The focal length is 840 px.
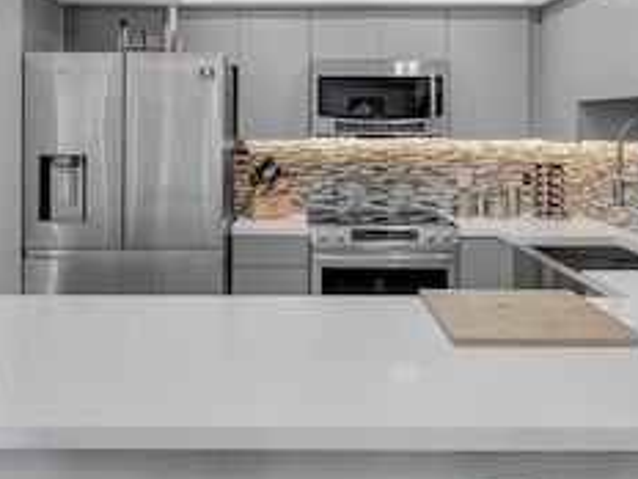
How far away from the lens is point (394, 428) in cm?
150

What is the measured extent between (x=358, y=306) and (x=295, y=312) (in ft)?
0.64

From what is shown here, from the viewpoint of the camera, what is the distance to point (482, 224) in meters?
4.54

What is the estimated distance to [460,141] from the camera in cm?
489

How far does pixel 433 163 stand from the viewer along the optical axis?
495 centimetres

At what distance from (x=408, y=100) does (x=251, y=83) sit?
2.83 feet

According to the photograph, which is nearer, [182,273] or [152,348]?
[152,348]

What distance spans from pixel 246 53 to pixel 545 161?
1877 mm

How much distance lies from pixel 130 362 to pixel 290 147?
3.19 m

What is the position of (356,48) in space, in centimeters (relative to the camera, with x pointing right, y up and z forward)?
(21, 106, 450)

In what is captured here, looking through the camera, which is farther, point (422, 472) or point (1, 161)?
point (1, 161)

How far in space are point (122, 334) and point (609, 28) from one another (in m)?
2.46

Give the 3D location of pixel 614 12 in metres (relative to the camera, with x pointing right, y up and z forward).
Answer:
(1.24, 0.96, 3.41)

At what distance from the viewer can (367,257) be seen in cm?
413

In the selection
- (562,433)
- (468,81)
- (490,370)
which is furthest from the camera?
(468,81)

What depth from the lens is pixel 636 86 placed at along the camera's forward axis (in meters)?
3.25

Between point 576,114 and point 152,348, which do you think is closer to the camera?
point 152,348

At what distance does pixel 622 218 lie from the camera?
421 centimetres

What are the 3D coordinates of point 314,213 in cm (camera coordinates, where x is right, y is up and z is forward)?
(-2, 17, 493)

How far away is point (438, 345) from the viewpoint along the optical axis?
2022 mm

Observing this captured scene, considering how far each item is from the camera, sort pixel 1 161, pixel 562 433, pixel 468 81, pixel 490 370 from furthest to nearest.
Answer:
pixel 468 81
pixel 1 161
pixel 490 370
pixel 562 433

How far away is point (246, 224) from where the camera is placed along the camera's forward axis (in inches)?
176

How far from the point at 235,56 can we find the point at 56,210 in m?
1.31
